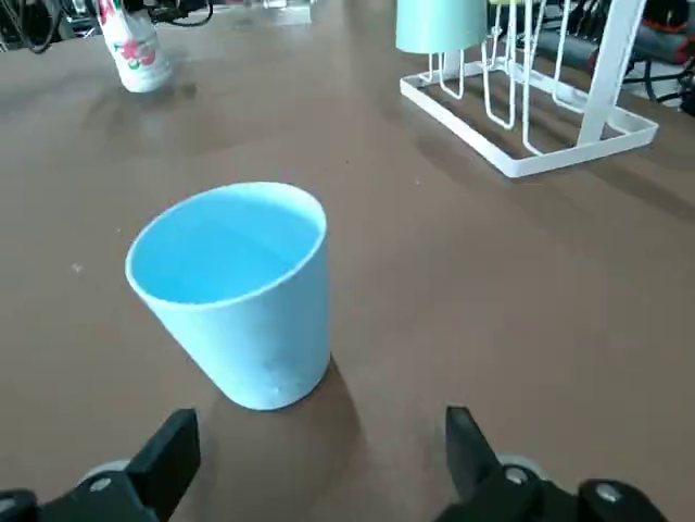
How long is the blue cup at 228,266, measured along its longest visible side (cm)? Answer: Approx. 9.4 centimeters.
